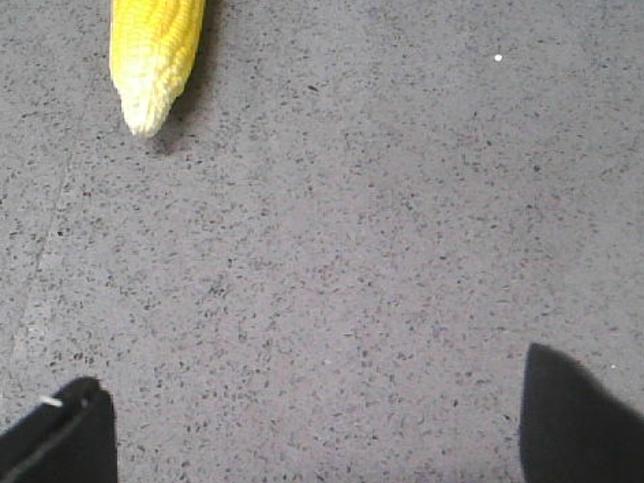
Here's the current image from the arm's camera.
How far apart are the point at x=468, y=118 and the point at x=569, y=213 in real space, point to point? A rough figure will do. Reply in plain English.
About 73 millimeters apart.
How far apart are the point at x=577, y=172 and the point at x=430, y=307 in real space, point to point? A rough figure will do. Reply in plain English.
About 107 millimeters apart.
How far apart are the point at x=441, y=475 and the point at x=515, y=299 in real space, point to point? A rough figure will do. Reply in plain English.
About 84 millimeters apart.
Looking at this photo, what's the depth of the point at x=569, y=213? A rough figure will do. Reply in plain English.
I'd say 319 millimeters.
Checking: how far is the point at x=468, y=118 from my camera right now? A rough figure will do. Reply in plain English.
I'd estimate 352 millimeters.
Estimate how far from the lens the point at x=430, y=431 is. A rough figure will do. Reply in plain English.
It's 265 millimeters away.
